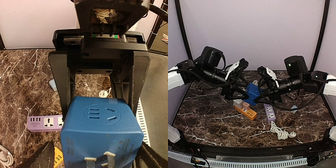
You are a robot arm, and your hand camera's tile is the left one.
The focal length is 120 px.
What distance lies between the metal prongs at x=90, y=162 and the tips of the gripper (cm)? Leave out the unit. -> 1.5
